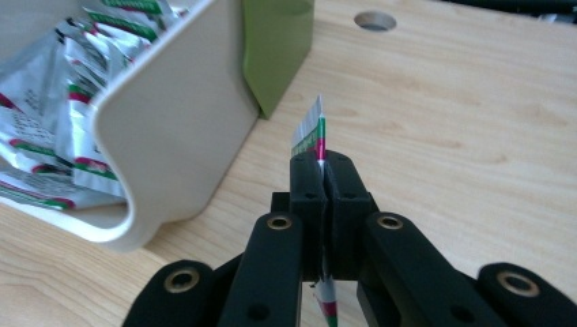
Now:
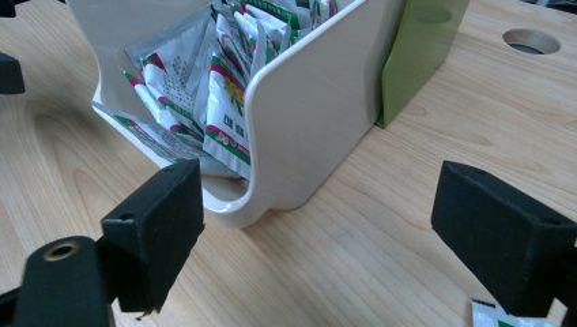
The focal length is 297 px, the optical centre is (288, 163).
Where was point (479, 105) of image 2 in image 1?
[344, 82]
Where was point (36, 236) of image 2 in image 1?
out of view
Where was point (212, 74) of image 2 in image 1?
[72, 103]
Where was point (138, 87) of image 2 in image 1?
out of view
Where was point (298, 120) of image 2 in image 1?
[164, 134]
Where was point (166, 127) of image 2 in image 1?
[27, 170]
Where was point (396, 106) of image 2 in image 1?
[274, 97]
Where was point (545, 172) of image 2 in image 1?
[398, 128]
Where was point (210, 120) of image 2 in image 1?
[77, 152]
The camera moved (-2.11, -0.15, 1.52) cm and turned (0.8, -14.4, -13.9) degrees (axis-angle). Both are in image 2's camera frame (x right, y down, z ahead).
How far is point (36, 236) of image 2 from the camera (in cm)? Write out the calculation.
In image 1: out of view, so can't triangulate
Depth by eye ≈ 18.6 cm
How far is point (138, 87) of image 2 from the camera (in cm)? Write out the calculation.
In image 1: out of view, so can't triangulate
Depth by eye ≈ 16.3 cm
